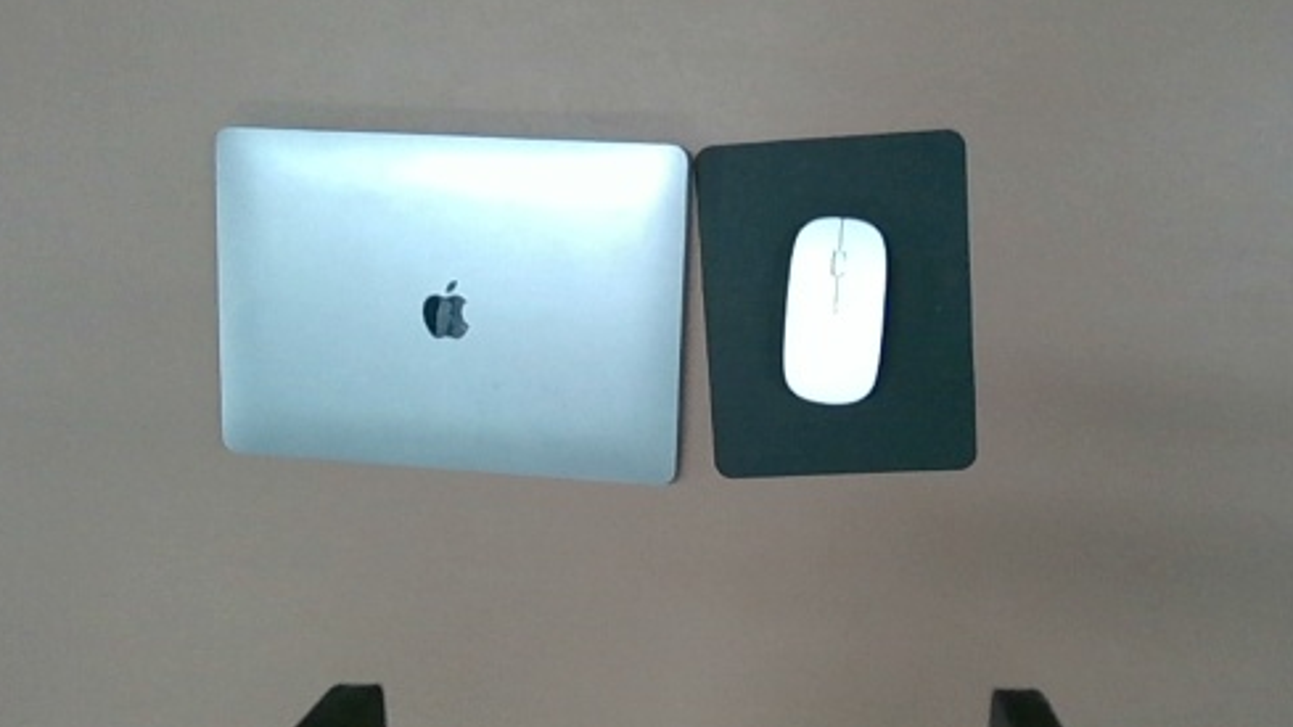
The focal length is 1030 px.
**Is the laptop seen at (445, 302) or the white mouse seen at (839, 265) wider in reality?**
The laptop.

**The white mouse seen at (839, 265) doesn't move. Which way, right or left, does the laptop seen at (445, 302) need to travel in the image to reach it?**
Right.

